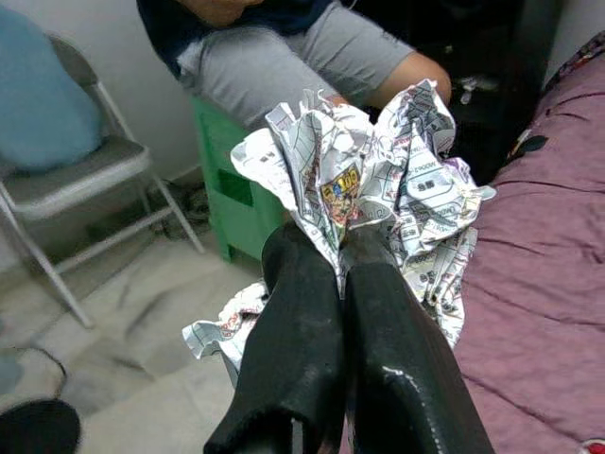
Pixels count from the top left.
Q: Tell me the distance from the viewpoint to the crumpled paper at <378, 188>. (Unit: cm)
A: approx. 10.1 centimeters
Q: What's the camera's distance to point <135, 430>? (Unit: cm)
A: approx. 83.6 centimeters
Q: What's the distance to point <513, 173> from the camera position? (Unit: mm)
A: approx. 648 millimeters
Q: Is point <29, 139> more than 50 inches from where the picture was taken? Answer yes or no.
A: no
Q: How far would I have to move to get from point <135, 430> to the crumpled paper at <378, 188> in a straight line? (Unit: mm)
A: approx. 945 millimeters
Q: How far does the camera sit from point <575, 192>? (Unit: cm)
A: approx. 56.3 centimeters
